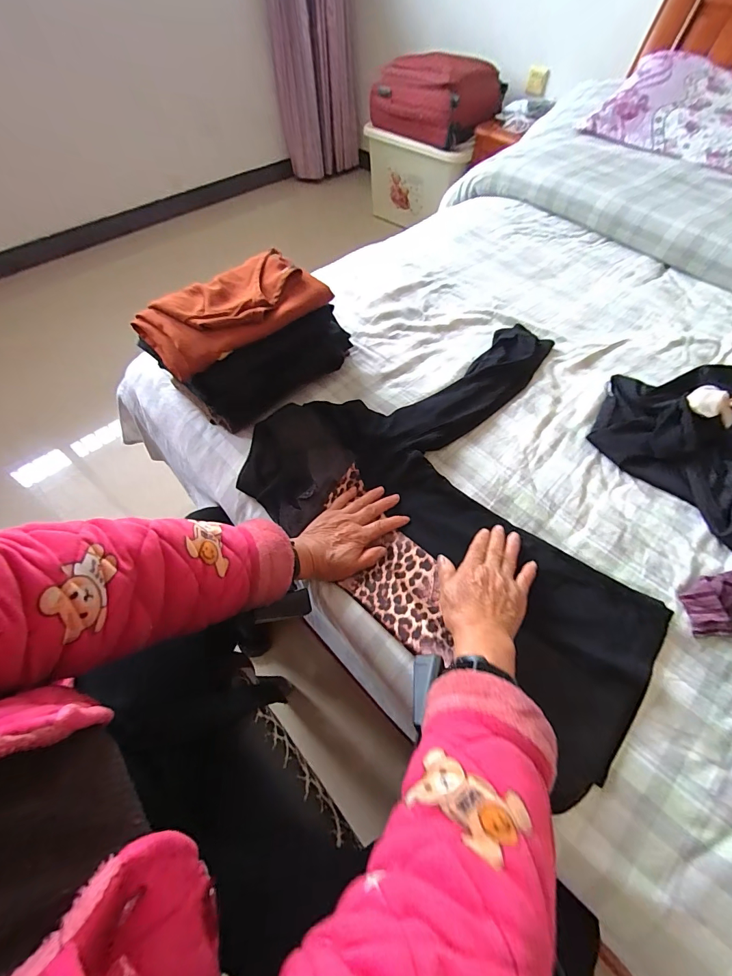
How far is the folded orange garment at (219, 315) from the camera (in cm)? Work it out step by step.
Opposite edges: (155, 357), (310, 273)
Real span ≈ 26.8 cm
Span in the image = √((310 − 155)² + (357 − 273)²) = 176 px
Focal length ≈ 390 px
Depth = focal length × real span / span in the image = 390 × 26.8 / 176 = 59.4 cm
